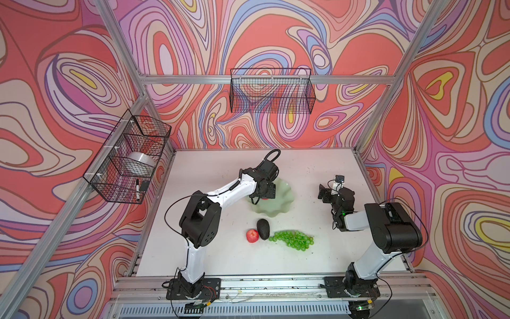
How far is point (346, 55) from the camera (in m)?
0.866
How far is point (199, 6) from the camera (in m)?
0.735
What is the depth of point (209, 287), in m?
0.743
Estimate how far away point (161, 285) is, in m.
0.726
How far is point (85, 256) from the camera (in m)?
0.636
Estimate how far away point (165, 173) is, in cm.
117.1
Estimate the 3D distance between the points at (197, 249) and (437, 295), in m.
0.906
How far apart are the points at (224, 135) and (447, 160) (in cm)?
102.8
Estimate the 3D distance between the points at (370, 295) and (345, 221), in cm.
29.5
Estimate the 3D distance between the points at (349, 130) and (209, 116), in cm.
83.8
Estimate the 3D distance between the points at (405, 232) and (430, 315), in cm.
50.2
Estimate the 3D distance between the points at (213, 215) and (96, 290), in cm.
56.3
